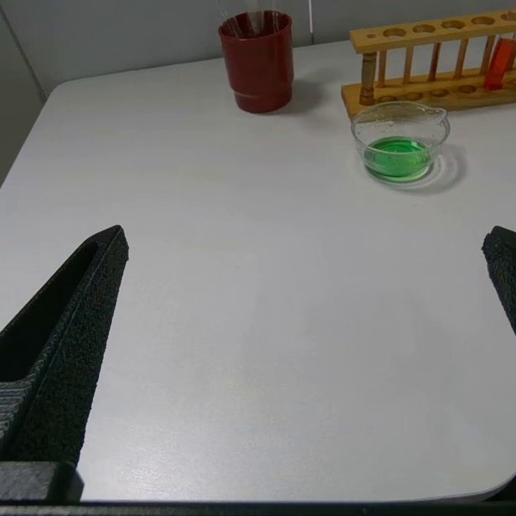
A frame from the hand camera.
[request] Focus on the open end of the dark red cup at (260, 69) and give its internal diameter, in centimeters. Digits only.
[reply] 7.1
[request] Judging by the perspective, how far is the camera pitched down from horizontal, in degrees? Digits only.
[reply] 46
